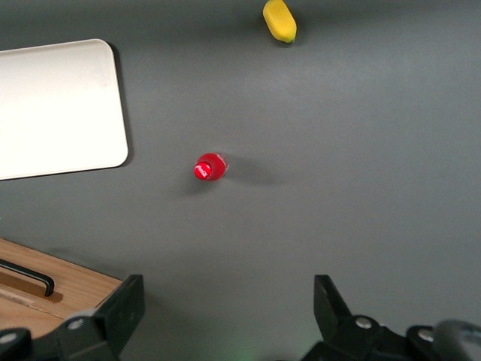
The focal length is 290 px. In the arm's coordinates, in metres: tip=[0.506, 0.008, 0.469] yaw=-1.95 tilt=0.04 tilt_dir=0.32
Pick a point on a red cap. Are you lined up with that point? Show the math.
Red cap: at (203, 169)
Where the gripper would land: (245, 183)
Offset right in the picture ≈ -0.063 m
Offset up in the picture ≈ 0.042 m
Picture right, in the arm's axes = (cos(yaw), sin(yaw)) = (cos(-1.95), sin(-1.95)) = (-0.370, -0.929)
Picture up, in the arm's axes = (-sin(yaw), cos(yaw)) = (0.929, -0.370)
Move = offset right × picture right + offset up × picture up = -0.063 × (-0.370, -0.929) + 0.042 × (0.929, -0.370) = (0.062, 0.043) m
Goal = tip + move = (0.506, 0.008) + (0.062, 0.043) = (0.568, 0.051) m
Length of the move = √(0.062² + 0.043²) = 0.075 m
Lined up (within 0.02 m)? 0.075 ≥ 0.02, so no
